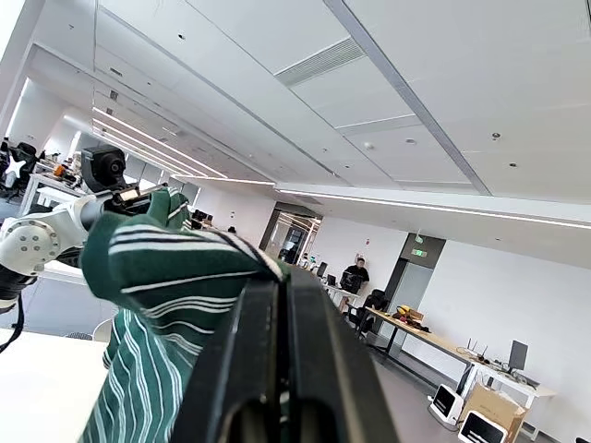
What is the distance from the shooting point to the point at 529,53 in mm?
1443

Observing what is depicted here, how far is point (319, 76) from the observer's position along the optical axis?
2.148 meters

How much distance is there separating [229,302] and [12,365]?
663 mm

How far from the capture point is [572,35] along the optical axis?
127.2cm

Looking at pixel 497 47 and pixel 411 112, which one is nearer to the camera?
pixel 497 47

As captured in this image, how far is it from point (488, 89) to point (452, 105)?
0.252 m

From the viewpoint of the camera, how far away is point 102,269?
3.70 inches

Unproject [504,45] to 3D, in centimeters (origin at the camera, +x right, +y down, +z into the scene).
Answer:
(111.2, -102.8, 146.1)

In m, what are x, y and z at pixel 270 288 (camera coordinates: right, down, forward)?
(-0.007, 0.014, 0.083)

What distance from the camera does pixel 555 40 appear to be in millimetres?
1329

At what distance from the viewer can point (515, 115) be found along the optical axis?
72.92 inches

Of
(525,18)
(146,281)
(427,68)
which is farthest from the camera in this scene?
(427,68)

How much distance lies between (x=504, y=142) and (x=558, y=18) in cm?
99.6

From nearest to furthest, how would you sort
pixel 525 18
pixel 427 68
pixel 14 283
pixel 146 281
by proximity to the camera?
1. pixel 146 281
2. pixel 14 283
3. pixel 525 18
4. pixel 427 68

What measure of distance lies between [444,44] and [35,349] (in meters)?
2.170

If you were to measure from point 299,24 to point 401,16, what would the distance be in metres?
0.616

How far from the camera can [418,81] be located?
6.173ft

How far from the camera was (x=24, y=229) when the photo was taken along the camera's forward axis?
324 millimetres

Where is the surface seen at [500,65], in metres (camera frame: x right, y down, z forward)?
(1.167, -0.988, 1.576)

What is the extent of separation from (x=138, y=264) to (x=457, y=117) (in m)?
2.493

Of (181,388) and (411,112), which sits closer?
(181,388)

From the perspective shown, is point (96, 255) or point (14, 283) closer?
point (96, 255)

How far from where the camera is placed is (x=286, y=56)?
2.068m
